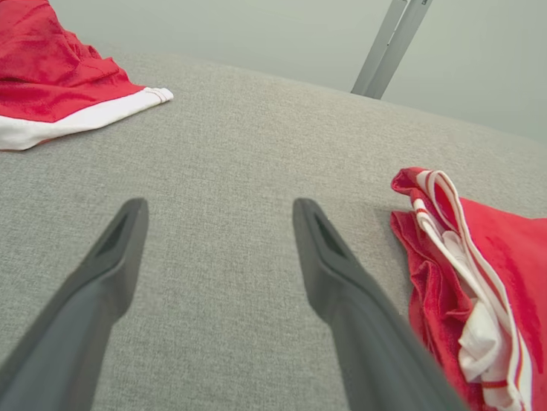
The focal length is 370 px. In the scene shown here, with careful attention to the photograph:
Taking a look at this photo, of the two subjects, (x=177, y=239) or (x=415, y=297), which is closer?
(x=177, y=239)

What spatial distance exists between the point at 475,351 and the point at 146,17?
0.763 metres

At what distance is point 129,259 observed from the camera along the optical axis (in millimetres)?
81

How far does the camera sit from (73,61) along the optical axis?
28.4 centimetres

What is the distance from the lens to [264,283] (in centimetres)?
22.7

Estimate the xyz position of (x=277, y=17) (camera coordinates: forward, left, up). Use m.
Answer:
(0.731, -0.009, 0.382)

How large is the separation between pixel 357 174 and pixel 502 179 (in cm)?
18.1

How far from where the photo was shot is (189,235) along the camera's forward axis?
0.759ft

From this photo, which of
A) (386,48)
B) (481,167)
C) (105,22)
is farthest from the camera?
(386,48)

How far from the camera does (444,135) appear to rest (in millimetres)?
476

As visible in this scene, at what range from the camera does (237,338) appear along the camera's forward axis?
0.200m

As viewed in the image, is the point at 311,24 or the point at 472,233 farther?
the point at 311,24

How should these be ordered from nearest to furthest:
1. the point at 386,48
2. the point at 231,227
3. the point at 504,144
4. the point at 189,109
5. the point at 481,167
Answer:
the point at 231,227 < the point at 189,109 < the point at 481,167 < the point at 504,144 < the point at 386,48

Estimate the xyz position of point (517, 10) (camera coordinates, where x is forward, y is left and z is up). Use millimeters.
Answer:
(773, -481, 388)

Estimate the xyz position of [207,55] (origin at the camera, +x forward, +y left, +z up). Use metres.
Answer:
(0.761, 0.141, 0.326)

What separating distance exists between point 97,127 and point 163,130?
0.055 meters

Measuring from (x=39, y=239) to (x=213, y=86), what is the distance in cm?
26.5

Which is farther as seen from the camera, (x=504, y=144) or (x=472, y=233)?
(x=504, y=144)

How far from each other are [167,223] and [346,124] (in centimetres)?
25.7

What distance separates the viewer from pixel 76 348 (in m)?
0.059

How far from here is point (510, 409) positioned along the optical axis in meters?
0.183

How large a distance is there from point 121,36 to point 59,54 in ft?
1.680

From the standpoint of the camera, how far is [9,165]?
0.224 meters
